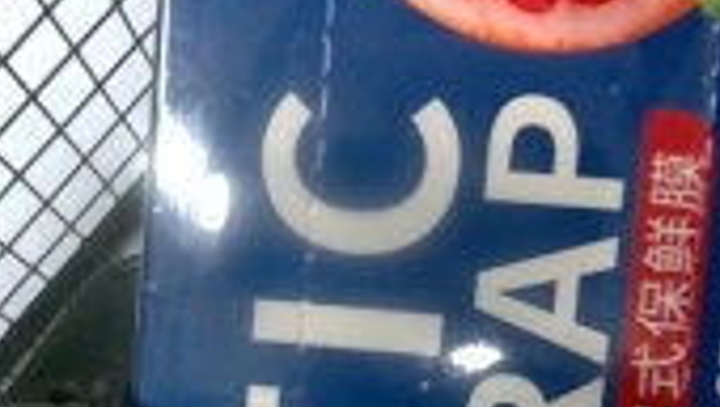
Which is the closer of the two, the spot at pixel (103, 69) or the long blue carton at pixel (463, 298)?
The long blue carton at pixel (463, 298)

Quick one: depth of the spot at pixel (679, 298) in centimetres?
Around 6.5 cm

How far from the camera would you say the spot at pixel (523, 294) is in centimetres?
Around 6.5 cm

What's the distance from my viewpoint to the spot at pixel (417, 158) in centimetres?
Around 6.4 cm

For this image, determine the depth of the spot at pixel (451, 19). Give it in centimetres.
Around 6.4 cm

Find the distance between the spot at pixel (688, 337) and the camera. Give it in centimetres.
Around 6.5 cm

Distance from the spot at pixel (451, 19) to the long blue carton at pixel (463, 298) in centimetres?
Around 1.9 cm

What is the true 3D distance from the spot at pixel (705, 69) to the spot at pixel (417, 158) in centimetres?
Around 2.1 cm

